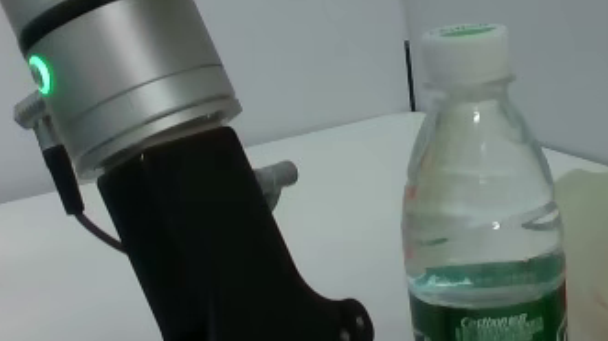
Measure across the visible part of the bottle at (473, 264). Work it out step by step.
Physical size ≈ 5.9 cm
Edge pixels: (406, 271), (563, 256)
Size in pixels = √((563 − 406)² + (271 − 256)²) = 158 px
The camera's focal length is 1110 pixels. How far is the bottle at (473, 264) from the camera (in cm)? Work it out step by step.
Depth = focal length × physical size / size in pixels = 1110 × 5.9 / 158 = 41.4 cm
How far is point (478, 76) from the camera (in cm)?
39.3
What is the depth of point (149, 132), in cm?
33.3
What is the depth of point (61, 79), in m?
0.34
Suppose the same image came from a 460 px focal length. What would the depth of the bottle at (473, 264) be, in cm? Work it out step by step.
Depth = focal length × physical size / size in pixels = 460 × 5.9 / 158 = 17.2 cm
